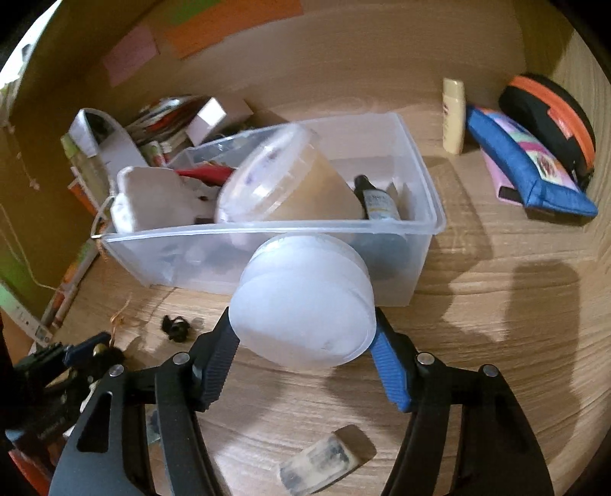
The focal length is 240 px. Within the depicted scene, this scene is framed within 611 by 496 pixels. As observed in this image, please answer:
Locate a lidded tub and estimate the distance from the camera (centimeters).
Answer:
(274, 182), 10.3 centimeters

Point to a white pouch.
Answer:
(153, 198)

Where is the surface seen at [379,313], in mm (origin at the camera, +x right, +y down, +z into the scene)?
(36, 28, 104)

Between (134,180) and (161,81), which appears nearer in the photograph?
(134,180)

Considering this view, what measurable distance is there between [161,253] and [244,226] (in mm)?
89

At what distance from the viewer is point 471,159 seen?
0.765 feet

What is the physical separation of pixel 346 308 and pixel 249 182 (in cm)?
8.4

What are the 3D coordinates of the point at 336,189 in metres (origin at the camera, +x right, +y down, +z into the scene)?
(0.018, -0.033, 0.118)

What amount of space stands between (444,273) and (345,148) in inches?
6.02

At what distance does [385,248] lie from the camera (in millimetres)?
101

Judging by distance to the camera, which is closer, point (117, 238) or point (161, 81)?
point (117, 238)

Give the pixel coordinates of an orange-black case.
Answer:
[553,123]

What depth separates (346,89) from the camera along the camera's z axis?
260mm

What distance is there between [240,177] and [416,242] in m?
0.110

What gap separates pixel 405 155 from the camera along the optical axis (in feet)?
0.486

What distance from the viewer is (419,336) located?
0.406 ft

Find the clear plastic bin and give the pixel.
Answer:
(427,214)

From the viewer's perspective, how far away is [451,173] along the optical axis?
22.1cm

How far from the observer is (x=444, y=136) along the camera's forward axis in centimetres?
24.3

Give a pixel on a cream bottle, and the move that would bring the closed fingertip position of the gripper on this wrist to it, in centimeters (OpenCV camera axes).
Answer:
(453, 114), offset (18.3, -20.5, 7.4)

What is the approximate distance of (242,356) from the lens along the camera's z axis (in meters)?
0.144

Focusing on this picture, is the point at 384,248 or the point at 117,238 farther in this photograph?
the point at 117,238

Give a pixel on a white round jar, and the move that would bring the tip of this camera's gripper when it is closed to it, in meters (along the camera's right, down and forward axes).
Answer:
(306, 301), offset (0.001, -0.018, -0.041)
